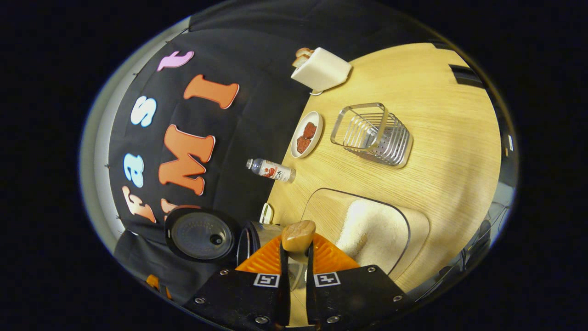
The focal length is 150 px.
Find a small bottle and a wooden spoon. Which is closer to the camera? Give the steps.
Small bottle: pixel (271, 170), depth: about 52.3 cm
Wooden spoon: pixel (298, 234), depth: about 10.4 cm
Compare the depths: 10.4 < 52.3
Closer to the camera: wooden spoon
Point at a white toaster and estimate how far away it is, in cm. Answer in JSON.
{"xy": [321, 69], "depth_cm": 36.0}
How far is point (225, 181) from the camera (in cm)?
73.5
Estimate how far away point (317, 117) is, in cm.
52.6
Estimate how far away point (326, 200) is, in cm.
35.8
